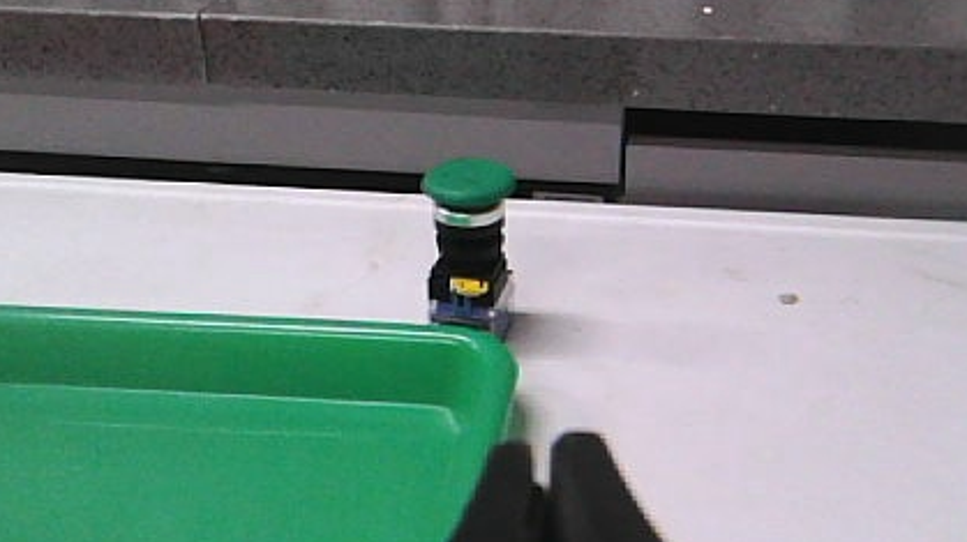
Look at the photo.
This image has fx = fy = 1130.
> If the camera pans right, will the green tray at [111, 540] drift toward the middle of the frame?
no
> Is a rightward sweep from the image centre the one that risks meeting the green tray at [111, 540]?
no
